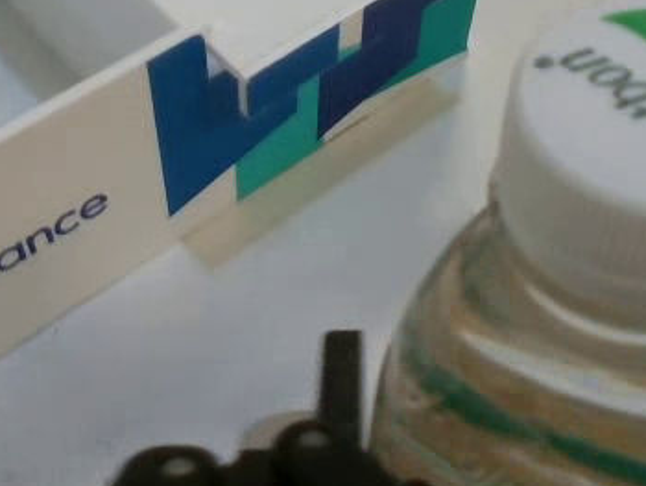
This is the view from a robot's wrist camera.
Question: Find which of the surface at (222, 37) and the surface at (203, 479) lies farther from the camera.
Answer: The surface at (222, 37) is further away.

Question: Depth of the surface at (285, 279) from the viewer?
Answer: 0.321 m from the camera.

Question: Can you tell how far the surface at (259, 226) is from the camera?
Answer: It's roughly 0.330 m from the lens.

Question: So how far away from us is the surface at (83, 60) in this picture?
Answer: The camera is 0.341 m from the surface at (83, 60).

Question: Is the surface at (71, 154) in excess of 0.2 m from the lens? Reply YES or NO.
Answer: YES

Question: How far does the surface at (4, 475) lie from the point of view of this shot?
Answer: The surface at (4, 475) sits about 0.288 m away.

